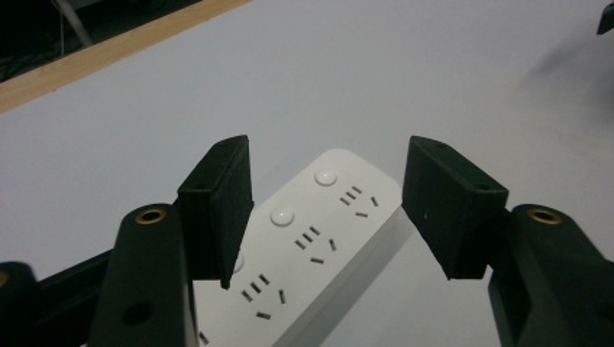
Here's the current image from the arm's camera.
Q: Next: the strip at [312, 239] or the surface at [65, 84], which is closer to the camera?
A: strip at [312, 239]
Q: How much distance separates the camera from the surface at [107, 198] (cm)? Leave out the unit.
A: 25.5
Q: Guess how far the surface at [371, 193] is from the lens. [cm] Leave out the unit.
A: 21.4
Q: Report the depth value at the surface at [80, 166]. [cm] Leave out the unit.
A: 27.6
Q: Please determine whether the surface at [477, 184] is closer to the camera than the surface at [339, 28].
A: Yep
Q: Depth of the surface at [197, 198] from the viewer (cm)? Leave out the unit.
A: 7.6
